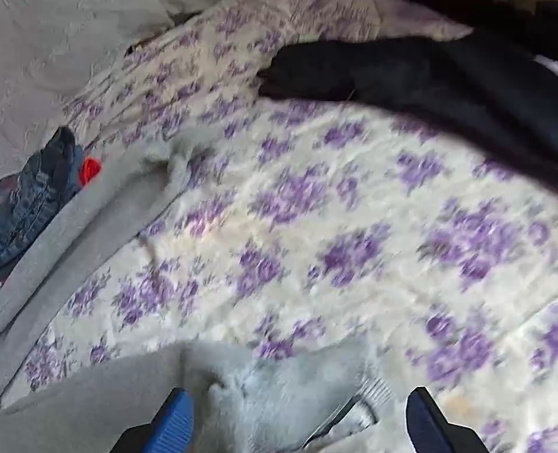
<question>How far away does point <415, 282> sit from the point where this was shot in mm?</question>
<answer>approx. 203 mm</answer>
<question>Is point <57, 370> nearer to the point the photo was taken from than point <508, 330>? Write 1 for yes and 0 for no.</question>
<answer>0</answer>
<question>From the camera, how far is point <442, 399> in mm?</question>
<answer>approx. 148 mm</answer>
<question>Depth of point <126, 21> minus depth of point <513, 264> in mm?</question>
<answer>approx. 417 mm</answer>
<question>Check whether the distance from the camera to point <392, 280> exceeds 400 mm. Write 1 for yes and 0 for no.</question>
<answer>0</answer>
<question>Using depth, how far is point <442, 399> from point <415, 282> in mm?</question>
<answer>approx. 75 mm</answer>
